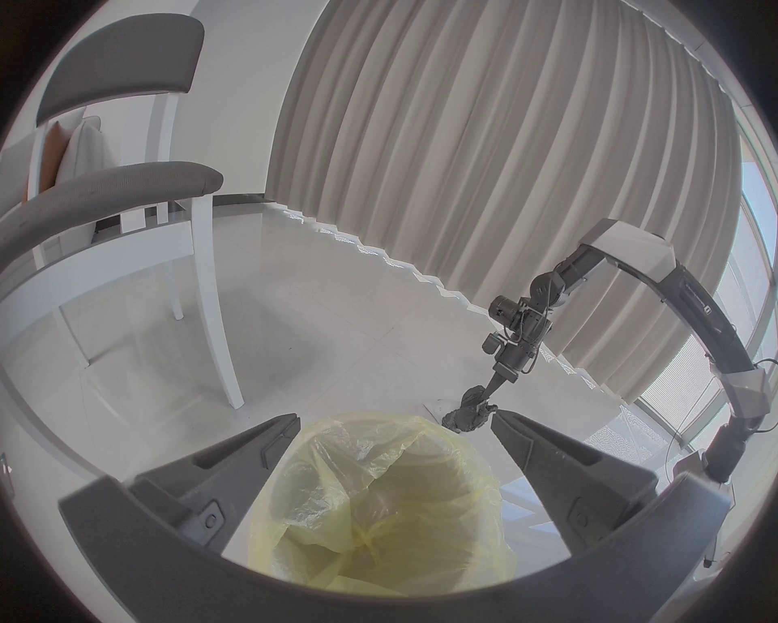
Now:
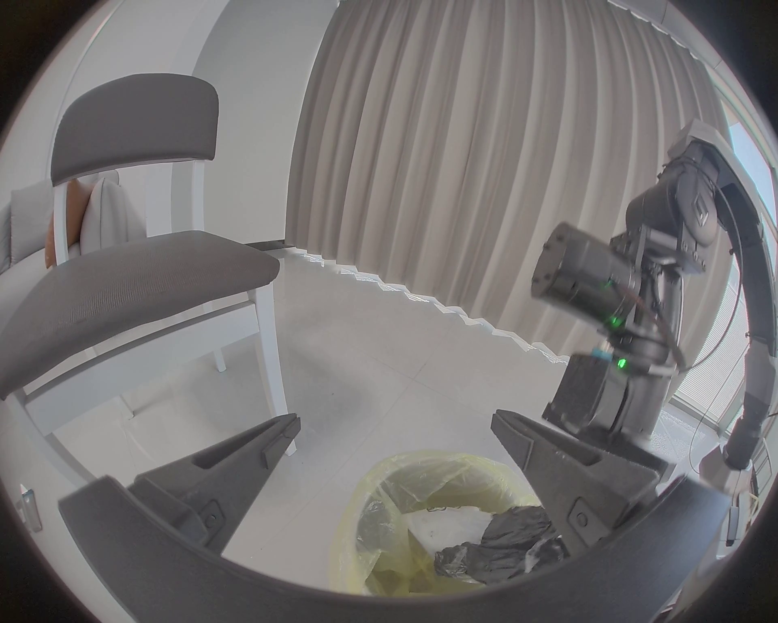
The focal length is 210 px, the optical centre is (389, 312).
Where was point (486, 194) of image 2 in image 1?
[479, 165]
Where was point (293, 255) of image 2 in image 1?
[273, 210]
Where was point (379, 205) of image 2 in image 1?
[367, 164]
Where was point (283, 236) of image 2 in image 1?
[264, 190]
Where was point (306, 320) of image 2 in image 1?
[274, 273]
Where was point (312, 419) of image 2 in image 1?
[264, 372]
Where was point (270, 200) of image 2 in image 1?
[254, 152]
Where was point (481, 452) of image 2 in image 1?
[441, 423]
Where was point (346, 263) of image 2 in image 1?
[326, 222]
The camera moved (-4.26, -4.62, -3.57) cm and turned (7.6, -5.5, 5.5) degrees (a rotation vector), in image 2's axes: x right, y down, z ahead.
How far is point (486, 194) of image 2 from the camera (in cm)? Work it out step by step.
In image 1: (479, 165)
Lens distortion: too large to triangulate
Estimated depth ~ 102.5 cm
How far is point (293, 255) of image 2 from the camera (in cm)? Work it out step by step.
In image 1: (273, 210)
Lens distortion: too large to triangulate
Estimated depth ~ 182.5 cm
